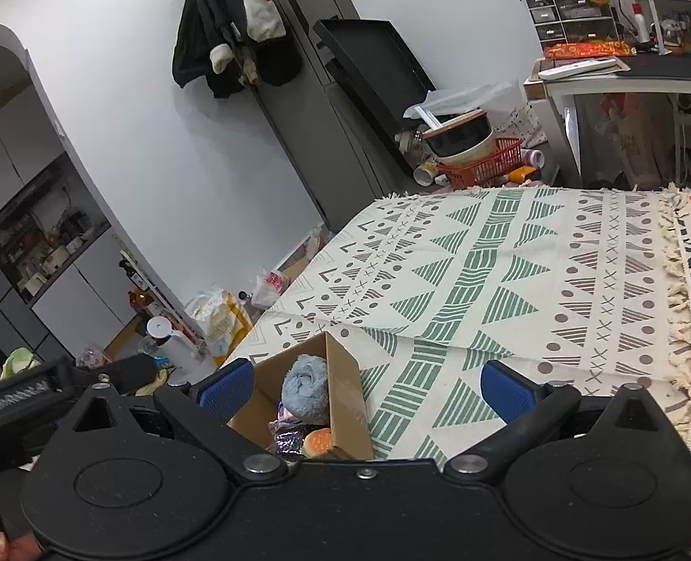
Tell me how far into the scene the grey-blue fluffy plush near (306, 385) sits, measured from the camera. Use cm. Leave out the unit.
41.7

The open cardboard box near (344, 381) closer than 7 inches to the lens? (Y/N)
N

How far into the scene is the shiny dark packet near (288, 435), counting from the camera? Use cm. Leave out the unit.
44.1

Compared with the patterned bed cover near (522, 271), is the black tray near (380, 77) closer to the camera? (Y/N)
N

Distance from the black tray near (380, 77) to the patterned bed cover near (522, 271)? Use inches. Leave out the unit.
27.5

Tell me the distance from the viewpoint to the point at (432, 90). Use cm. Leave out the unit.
104.4

